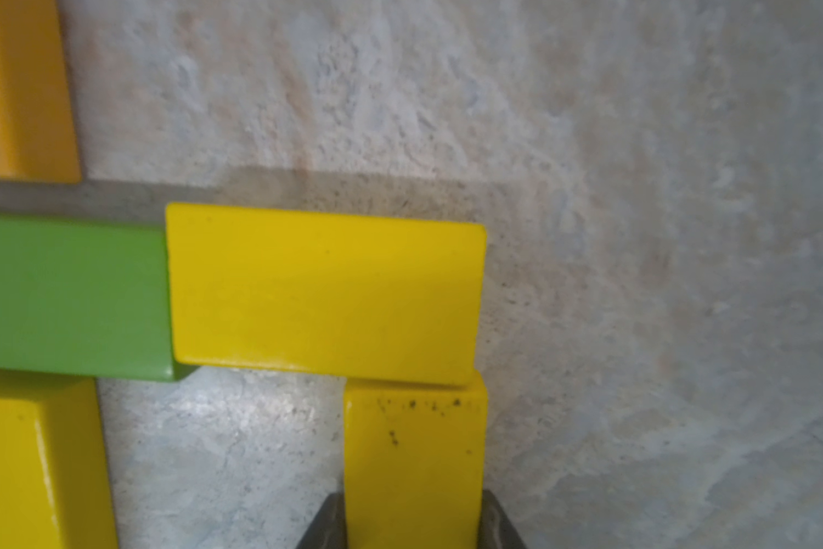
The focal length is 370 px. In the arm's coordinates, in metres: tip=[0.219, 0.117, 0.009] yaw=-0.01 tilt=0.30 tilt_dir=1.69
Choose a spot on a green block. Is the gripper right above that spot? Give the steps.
Green block: pixel (30, 296)
Spot straight below the gripper: (409, 507)
Gap right in the image ≈ -0.076 m
Gap up in the image ≈ 0.053 m
Image right, in the arm's axes = (cos(yaw), sin(yaw)) = (cos(-0.01), sin(-0.01)) = (1.000, -0.010)
Image up, in the arm's axes = (-sin(yaw), cos(yaw)) = (0.010, 1.000)
Move = gap right × image right + gap up × image up = -0.076 × (1.000, -0.010) + 0.053 × (0.010, 1.000) = (-0.075, 0.054) m
Goal = tip + move = (0.219, 0.117) + (-0.075, 0.054) = (0.144, 0.171) m
Distance to move = √((-0.075)² + 0.054²) = 0.092 m
Lined up (within 0.02 m)? 0.092 ≥ 0.02, so no
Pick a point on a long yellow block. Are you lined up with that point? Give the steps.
Long yellow block: pixel (416, 449)
Spot straight below the gripper: (409, 507)
Gap right in the image ≈ 0.002 m
Gap up in the image ≈ 0.023 m
Image right, in the arm's axes = (cos(yaw), sin(yaw)) = (cos(-0.01), sin(-0.01)) = (1.000, -0.010)
Image up, in the arm's axes = (-sin(yaw), cos(yaw)) = (0.010, 1.000)
Move = gap right × image right + gap up × image up = 0.002 × (1.000, -0.010) + 0.023 × (0.010, 1.000) = (0.002, 0.023) m
Goal = tip + move = (0.219, 0.117) + (0.002, 0.023) = (0.221, 0.140) m
Distance to move = √(0.002² + 0.023²) = 0.023 m
Lined up (within 0.02 m)? 0.023 ≥ 0.02, so no
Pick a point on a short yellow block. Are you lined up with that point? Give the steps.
Short yellow block: pixel (323, 296)
Spot straight below the gripper: (409, 507)
Gap right in the image ≈ -0.017 m
Gap up in the image ≈ 0.054 m
Image right, in the arm's axes = (cos(yaw), sin(yaw)) = (cos(-0.01), sin(-0.01)) = (1.000, -0.010)
Image up, in the arm's axes = (-sin(yaw), cos(yaw)) = (0.010, 1.000)
Move = gap right × image right + gap up × image up = -0.017 × (1.000, -0.010) + 0.054 × (0.010, 1.000) = (-0.016, 0.054) m
Goal = tip + move = (0.219, 0.117) + (-0.016, 0.054) = (0.203, 0.171) m
Distance to move = √((-0.016)² + 0.054²) = 0.056 m
Lined up (within 0.02 m)? 0.056 ≥ 0.02, so no
